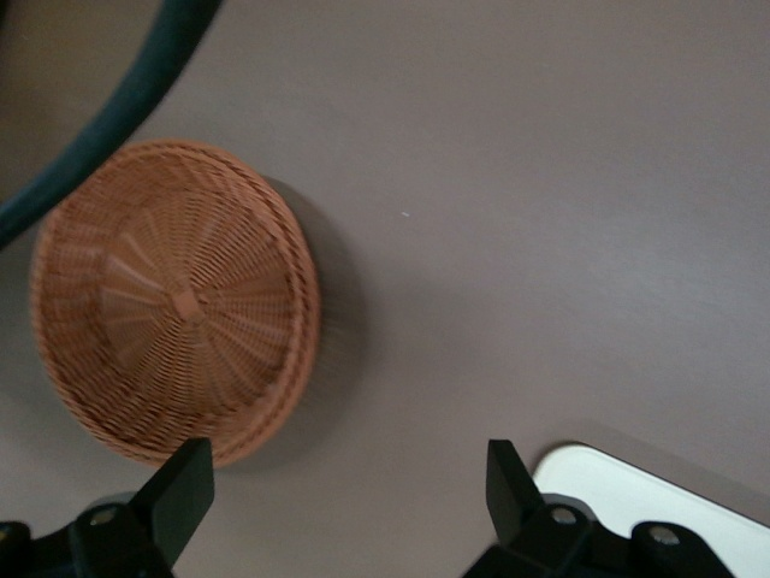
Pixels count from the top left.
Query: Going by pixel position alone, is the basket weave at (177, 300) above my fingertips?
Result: yes
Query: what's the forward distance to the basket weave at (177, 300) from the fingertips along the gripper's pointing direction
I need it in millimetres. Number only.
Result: 292
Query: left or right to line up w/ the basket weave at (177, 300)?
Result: left
